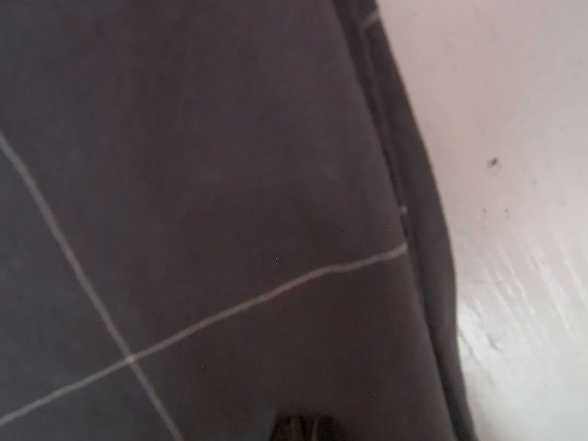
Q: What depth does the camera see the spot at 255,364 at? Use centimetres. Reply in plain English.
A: In camera coordinates, the spot at 255,364 has a depth of 9 centimetres.
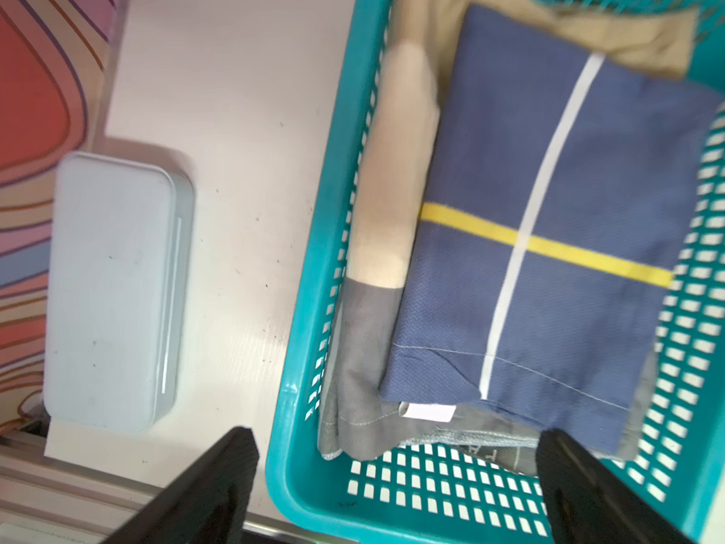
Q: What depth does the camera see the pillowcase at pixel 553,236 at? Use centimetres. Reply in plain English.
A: In camera coordinates, the pillowcase at pixel 553,236 has a depth of 18 centimetres.
